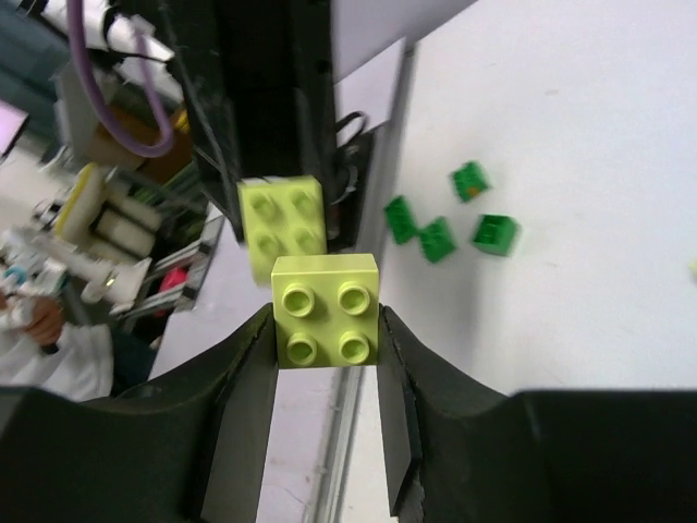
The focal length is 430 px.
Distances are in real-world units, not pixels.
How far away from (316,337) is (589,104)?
0.400 m

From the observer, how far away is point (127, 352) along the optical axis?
45.71 inches

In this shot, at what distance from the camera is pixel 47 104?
3274 millimetres

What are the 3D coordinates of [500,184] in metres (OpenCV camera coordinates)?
(0.156, -0.086, 0.438)

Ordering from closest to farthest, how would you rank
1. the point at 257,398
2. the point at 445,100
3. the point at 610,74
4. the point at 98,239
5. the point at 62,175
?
the point at 257,398 → the point at 610,74 → the point at 445,100 → the point at 98,239 → the point at 62,175

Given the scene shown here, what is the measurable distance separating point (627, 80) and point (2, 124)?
3.456 meters

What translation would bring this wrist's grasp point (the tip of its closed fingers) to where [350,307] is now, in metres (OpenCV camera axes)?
(0.007, -0.005, -0.023)

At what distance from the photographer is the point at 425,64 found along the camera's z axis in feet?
2.116

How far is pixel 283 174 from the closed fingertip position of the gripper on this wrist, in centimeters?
13.3

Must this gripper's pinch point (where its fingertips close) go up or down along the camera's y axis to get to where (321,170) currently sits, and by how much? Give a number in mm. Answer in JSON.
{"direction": "up", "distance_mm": 62}

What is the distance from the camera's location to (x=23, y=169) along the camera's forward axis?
3284 mm

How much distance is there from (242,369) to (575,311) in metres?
0.310

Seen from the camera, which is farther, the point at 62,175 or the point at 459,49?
the point at 62,175

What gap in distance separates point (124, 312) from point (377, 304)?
1191mm

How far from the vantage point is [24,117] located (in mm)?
2769

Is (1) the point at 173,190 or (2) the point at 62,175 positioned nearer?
(2) the point at 62,175

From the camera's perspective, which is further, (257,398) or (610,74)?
(610,74)

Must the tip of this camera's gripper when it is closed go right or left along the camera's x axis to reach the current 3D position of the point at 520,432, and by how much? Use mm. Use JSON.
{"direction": "right", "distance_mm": 21}

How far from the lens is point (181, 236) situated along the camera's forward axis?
121.35 inches

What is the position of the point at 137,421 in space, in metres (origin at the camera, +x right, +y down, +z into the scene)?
(-0.022, 0.016, 0.045)

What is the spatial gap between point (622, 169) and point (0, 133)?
344.7 centimetres

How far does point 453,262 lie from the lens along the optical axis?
43.9 cm

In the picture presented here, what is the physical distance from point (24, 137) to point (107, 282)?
2947mm

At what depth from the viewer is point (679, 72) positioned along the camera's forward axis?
34.9 centimetres

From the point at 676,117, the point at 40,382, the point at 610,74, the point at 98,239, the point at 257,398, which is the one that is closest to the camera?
the point at 257,398

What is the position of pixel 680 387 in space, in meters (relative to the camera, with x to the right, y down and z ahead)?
(0.206, 0.074, 0.263)

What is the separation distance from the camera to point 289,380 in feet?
1.800
